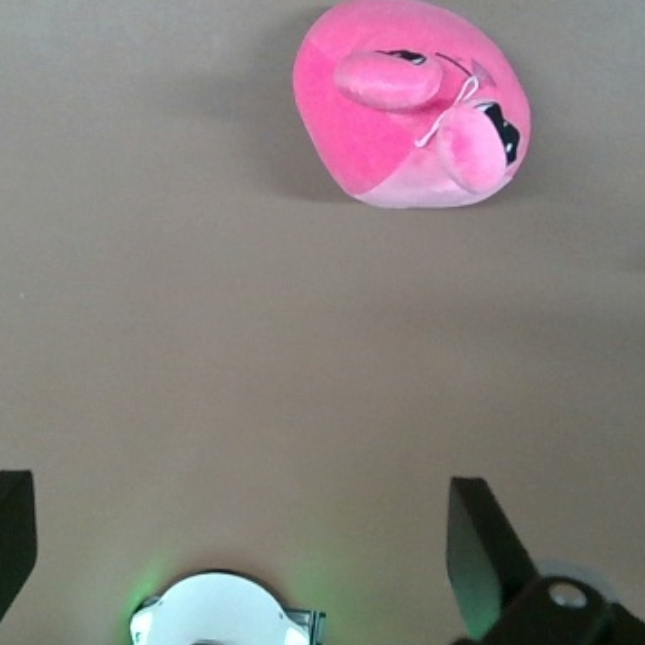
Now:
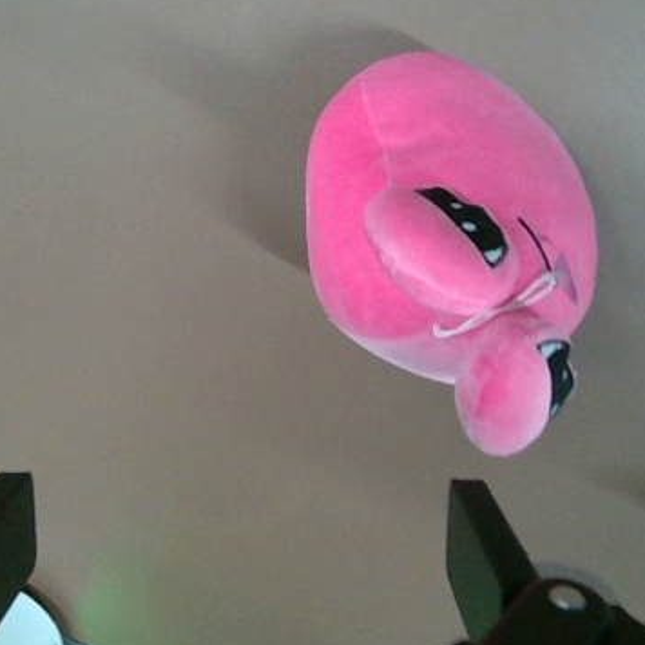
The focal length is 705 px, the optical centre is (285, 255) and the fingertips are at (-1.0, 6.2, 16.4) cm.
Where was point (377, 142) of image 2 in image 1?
[331, 59]
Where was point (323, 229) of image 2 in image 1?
[322, 129]
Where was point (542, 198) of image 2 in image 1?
[449, 38]
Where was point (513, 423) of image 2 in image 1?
[483, 158]
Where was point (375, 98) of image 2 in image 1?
[319, 35]
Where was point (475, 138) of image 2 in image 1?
[390, 25]
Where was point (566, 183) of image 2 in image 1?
[465, 29]
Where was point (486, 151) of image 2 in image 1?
[399, 28]
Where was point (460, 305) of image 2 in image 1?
[410, 94]
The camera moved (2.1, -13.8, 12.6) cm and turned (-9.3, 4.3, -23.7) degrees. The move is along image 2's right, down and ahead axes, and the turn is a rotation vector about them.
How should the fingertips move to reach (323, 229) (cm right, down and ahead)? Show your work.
Same point in image 1: (322, 129)
Lens distortion: small
With the camera's turn undone = (322, 129) rotated by (9.3, -4.3, 23.7) degrees = (344, 26)
Parallax in y = 26 − 229 = -203 px
Pixels from centre = 26 − 255 = -229 px
Depth = (focal length × move down − pixels from centre × move ahead) ÷ parallax = (705 × (-13.8) − (-229) × 12.6) ÷ (-203) = (-9729 − (-2885.4)) ÷ (-203) = -6843.6 ÷ (-203) = 33.7 cm
Right of the camera = (x − centre x) × depth ÷ focal length = (323 − 285) × 33.7 ÷ 705 = 1.8 cm
Down from the camera = (y − centre y) × depth ÷ focal length = (229 − 255) × 33.7 ÷ 705 = -1.2 cm
From the fingertips = (right, down, depth) − fingertips = (1.8, -1.2, 33.7) − (-1.0, 6.2, 16.4) = (2.8, -7.4, 17.3) cm
Is that point where the fingertips would close? no
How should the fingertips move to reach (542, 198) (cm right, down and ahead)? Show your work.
Same point in image 1: (449, 38)
Lens distortion: small
With the camera's turn undone = (449, 38) rotated by (9.3, -4.3, 23.7) degrees = (502, -7)
Parallax in y = -7 − 198 = -205 px
Pixels from centre = -7 − 255 = -262 px
Depth = (focal length × move down − pixels from centre × move ahead) ÷ parallax = (705 × (-13.8) − (-262) × 12.6) ÷ (-205) = (-9729 − (-3301.2)) ÷ (-205) = -6427.8 ÷ (-205) = 31.4 cm
Right of the camera = (x − centre x) × depth ÷ focal length = (542 − 285) × 31.4 ÷ 705 = 11.4 cm
Down from the camera = (y − centre y) × depth ÷ focal length = (198 − 255) × 31.4 ÷ 705 = -2.5 cm
From the fingertips = (right, down, depth) − fingertips = (11.4, -2.5, 31.4) − (-1.0, 6.2, 16.4) = (12.4, -8.7, 15.0) cm
Is that point where the fingertips would close? no
